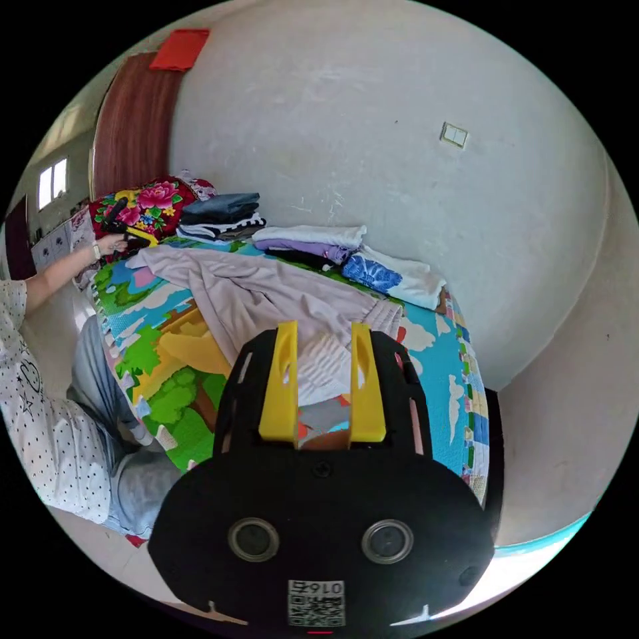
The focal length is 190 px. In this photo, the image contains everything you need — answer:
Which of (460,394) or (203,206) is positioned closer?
(460,394)

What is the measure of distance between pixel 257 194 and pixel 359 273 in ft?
2.978

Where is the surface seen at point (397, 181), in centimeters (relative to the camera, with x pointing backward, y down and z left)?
(-83.7, -82.9, -43.6)

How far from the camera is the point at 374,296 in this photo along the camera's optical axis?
0.806m

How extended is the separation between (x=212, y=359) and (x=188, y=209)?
1.141 m

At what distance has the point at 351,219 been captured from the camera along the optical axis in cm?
107.5

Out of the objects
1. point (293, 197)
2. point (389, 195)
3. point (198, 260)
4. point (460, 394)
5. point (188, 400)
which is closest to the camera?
point (188, 400)

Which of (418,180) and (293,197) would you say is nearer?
(418,180)

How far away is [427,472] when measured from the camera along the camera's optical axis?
0.042 metres

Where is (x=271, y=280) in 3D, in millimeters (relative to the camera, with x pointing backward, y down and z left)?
(-707, -179, 198)

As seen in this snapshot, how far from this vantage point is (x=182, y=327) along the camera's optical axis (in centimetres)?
47.2

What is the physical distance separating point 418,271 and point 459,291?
39.5 centimetres

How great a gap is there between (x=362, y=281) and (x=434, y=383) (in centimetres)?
53.9

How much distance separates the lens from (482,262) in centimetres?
87.7

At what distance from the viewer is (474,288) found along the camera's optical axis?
0.985m

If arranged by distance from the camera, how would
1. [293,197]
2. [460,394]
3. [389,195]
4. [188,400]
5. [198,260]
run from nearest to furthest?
[188,400], [460,394], [198,260], [389,195], [293,197]

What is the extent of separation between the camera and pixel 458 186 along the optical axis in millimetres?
702

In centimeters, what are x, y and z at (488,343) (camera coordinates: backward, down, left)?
(-112.3, 13.3, -130.8)

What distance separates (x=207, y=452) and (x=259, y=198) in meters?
1.535

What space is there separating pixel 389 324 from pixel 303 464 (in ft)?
2.042

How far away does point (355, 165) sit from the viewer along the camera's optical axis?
865 millimetres

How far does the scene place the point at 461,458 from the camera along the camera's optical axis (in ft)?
1.014

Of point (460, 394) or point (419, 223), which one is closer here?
point (460, 394)
